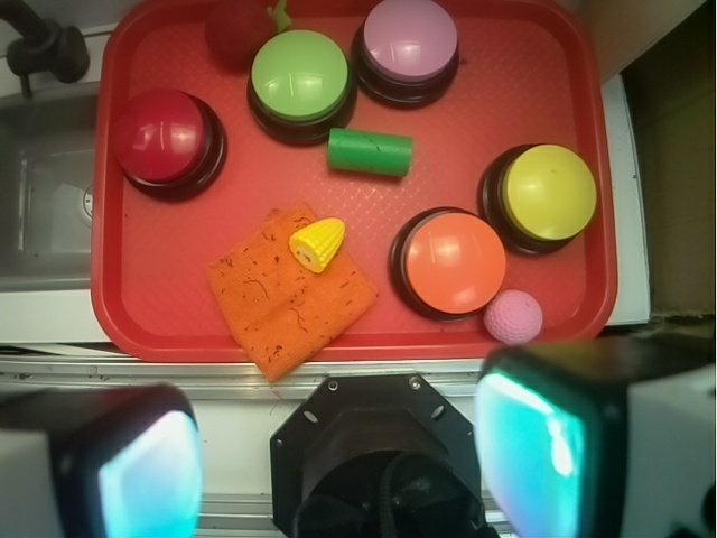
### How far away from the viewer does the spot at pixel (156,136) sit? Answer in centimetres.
26.0 centimetres.

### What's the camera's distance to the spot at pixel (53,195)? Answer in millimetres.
290 millimetres.

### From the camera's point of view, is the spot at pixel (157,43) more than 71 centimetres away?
No.

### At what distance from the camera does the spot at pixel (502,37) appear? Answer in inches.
12.0 inches.

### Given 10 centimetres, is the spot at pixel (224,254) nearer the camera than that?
No.

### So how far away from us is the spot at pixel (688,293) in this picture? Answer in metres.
0.283 metres.

